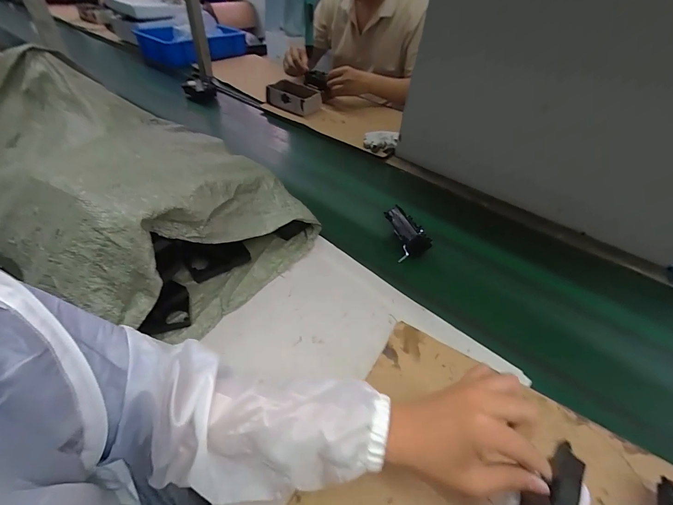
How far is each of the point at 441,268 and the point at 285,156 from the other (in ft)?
2.014

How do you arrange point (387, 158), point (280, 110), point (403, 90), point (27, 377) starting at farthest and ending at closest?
point (403, 90) > point (280, 110) > point (387, 158) > point (27, 377)

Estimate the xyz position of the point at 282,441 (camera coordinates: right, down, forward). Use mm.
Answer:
(-50, 173, 295)

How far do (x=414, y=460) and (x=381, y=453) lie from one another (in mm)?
30

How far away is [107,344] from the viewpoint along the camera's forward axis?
31.7cm

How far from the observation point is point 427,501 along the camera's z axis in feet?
1.203

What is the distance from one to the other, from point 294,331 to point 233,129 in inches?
38.78

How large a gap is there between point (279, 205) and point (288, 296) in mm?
186

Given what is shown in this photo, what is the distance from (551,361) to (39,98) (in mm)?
1138

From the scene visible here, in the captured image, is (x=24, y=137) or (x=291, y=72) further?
(x=291, y=72)

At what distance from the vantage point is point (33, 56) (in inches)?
27.28

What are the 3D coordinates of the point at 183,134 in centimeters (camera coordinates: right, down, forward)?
(-34.3, -26.3, 71.9)

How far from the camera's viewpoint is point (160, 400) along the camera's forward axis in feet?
0.994

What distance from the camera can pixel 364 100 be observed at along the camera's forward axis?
131.3 centimetres

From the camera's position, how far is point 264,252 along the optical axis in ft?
2.122

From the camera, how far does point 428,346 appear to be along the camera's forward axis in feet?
1.672

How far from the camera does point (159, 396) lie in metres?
0.302

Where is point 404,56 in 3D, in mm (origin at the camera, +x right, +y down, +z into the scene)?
(344, -997, 1639)

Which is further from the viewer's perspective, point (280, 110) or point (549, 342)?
point (280, 110)

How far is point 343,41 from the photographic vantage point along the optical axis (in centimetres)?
183.9

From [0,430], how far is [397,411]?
295 mm

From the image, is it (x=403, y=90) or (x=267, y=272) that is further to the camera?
(x=403, y=90)

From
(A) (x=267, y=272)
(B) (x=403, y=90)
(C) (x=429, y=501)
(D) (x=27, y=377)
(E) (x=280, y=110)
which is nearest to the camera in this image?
(D) (x=27, y=377)
